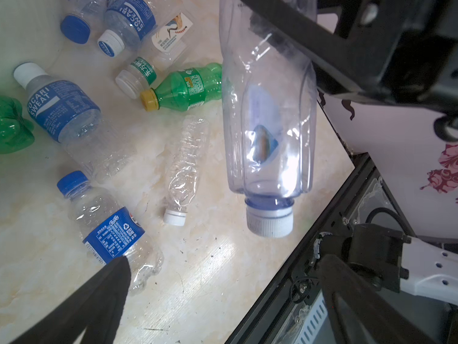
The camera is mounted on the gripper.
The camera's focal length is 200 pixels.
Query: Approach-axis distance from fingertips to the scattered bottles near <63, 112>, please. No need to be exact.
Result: Roughly 0.17 metres
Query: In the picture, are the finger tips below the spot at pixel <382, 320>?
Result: No
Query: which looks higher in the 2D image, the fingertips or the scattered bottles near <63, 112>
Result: The scattered bottles near <63, 112>
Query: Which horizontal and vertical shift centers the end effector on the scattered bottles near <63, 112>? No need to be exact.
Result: 0.18 metres to the left; 0.02 metres up
